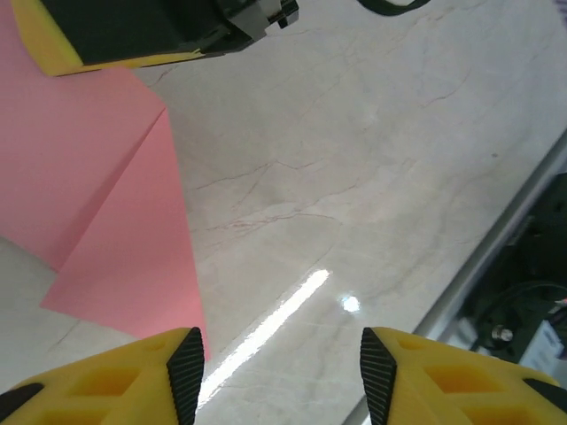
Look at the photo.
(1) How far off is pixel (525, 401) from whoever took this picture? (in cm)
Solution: Looks like 5.7 cm.
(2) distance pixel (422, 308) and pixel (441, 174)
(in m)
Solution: I get 0.110 m.
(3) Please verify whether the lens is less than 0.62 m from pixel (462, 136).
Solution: Yes
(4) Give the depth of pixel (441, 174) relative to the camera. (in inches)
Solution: The depth is 11.3 in.
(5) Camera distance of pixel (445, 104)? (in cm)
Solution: It's about 29.8 cm away.
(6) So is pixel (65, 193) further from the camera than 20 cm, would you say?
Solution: No
